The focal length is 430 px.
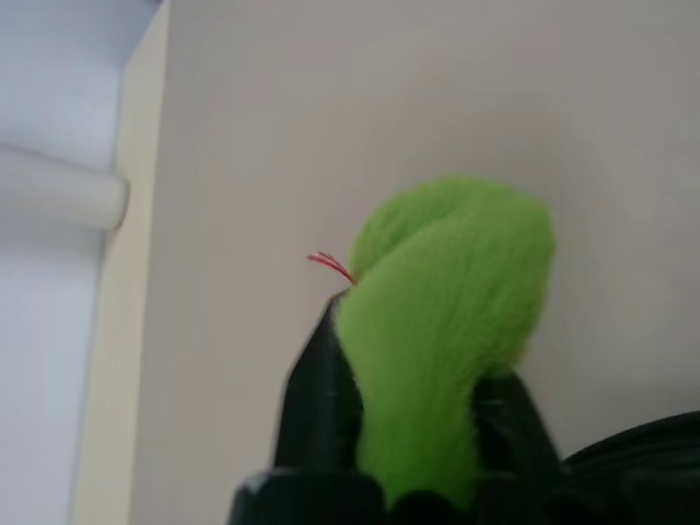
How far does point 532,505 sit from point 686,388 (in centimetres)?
8.4

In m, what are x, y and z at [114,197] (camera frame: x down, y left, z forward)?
(-0.091, 0.320, 0.580)

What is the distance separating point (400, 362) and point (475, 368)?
0.037ft

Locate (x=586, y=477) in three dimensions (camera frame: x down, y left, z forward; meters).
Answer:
(0.051, -0.057, 0.102)

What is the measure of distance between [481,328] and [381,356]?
16 mm

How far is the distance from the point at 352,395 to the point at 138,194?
574 mm

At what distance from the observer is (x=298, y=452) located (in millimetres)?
64

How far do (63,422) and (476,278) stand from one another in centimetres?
66.1

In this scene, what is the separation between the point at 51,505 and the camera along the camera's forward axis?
1.723ft

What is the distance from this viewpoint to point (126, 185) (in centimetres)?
59.2

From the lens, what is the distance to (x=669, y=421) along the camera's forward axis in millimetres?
101

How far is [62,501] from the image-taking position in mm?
532

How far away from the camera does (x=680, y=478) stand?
0.186 ft

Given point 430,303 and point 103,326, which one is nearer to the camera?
point 430,303

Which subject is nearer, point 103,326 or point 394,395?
point 394,395

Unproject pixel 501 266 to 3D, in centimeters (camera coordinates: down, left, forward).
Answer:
(0.0, -2.3, 6.7)

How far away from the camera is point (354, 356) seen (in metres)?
0.062

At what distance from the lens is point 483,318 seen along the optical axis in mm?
64

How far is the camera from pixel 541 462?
0.221 feet
